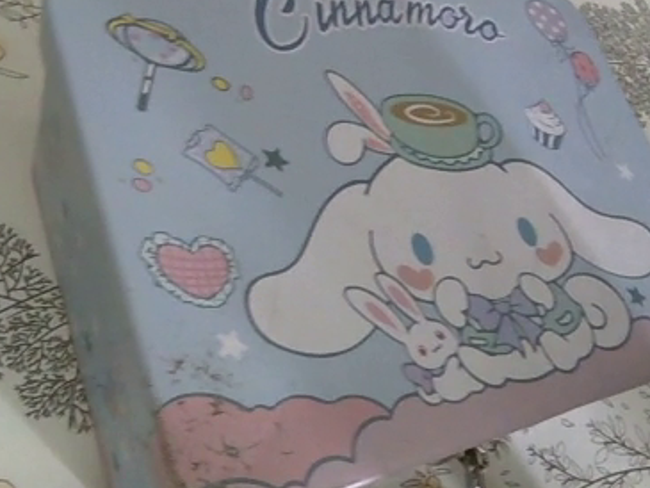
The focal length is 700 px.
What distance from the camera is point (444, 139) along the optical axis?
18.4 centimetres

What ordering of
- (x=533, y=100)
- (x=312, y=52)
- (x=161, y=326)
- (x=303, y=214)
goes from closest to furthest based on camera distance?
(x=161, y=326), (x=303, y=214), (x=312, y=52), (x=533, y=100)

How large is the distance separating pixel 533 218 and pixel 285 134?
0.071m

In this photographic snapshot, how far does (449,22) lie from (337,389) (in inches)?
4.68

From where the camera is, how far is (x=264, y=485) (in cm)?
12.4

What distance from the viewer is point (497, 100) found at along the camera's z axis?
200 mm

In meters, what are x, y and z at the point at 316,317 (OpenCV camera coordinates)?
(-0.002, 0.016, 0.144)

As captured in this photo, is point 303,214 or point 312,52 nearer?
point 303,214

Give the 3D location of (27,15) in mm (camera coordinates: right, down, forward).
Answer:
(-102, -78, 237)

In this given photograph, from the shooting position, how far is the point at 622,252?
196 mm

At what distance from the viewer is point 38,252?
201 mm

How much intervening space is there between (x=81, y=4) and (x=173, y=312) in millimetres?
74

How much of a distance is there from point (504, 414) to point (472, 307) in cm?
2.6

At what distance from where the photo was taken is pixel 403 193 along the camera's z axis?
0.170 m

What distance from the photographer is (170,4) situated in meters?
0.164

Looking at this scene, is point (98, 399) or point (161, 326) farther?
point (98, 399)

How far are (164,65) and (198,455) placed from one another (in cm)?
8.6

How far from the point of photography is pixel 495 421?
15.3 centimetres

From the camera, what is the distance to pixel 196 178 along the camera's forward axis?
14.6cm

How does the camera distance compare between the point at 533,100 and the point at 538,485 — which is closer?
the point at 533,100

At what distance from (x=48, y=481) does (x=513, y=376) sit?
121 millimetres

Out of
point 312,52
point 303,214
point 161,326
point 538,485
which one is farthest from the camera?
point 538,485

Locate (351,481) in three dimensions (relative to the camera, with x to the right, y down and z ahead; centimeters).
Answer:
(0.5, 4.6, 13.1)
